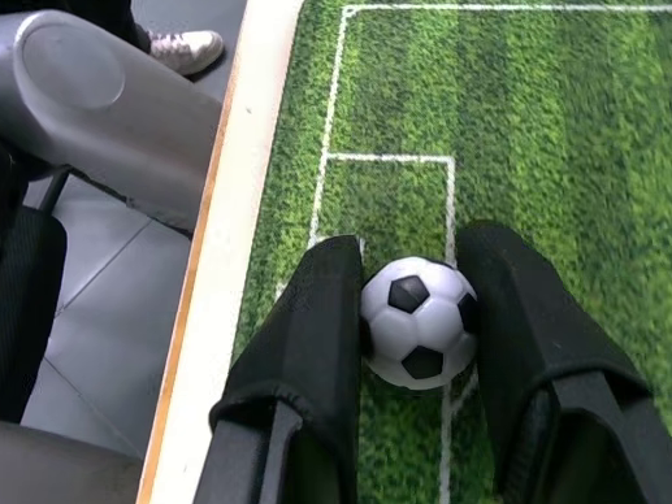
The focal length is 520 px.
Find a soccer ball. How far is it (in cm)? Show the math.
Pixel: (421, 322)
Edges: (418, 257), (418, 390)
Apparent size = 390 - 257 = 133 px
Physical size: about 2.1 cm
Distance = focal length * physical size / apparent size = 520 * 2.1 / 133 = 8.2 cm
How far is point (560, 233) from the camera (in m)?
0.104
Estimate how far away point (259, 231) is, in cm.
11.1
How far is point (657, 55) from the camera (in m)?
0.119
